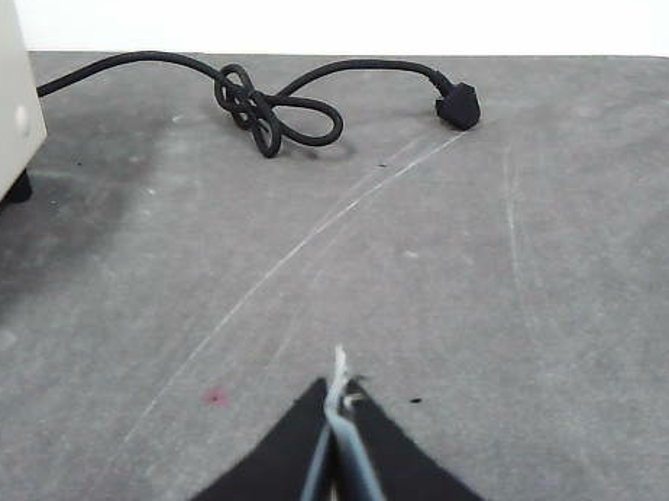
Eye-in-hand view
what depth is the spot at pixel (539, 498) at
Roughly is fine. 0.24 m
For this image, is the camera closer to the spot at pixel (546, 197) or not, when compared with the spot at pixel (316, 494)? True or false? false
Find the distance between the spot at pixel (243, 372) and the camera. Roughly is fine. 0.30 m
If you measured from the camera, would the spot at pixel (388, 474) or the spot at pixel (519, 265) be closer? the spot at pixel (388, 474)
